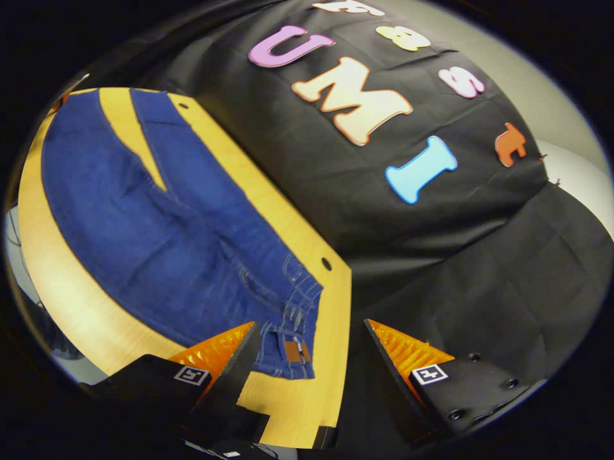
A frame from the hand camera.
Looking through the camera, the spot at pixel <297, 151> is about 65 centimetres away.
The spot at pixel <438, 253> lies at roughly 76 centimetres from the camera.
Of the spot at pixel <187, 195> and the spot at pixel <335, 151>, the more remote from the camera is the spot at pixel <335, 151>.
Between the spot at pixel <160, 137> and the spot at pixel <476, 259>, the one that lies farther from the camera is the spot at pixel <476, 259>.
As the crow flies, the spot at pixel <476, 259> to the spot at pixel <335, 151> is 76 centimetres.
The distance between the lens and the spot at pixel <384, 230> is 74 centimetres.
